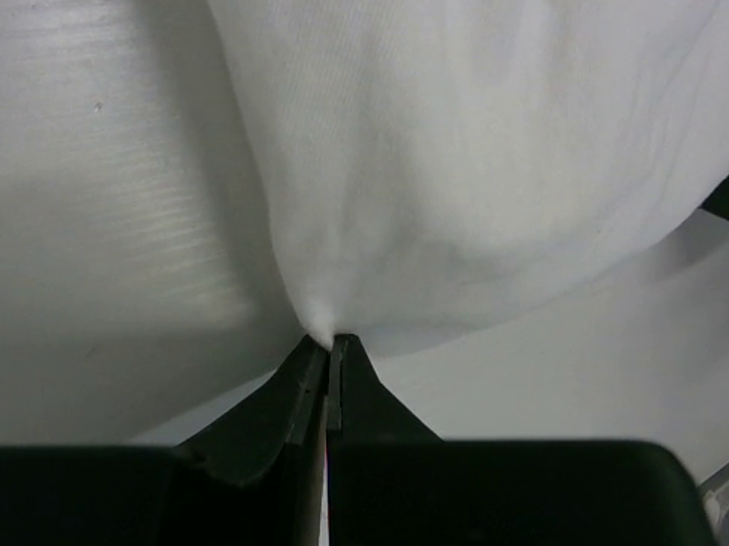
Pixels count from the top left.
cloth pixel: column 469, row 125
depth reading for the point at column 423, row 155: 11 cm
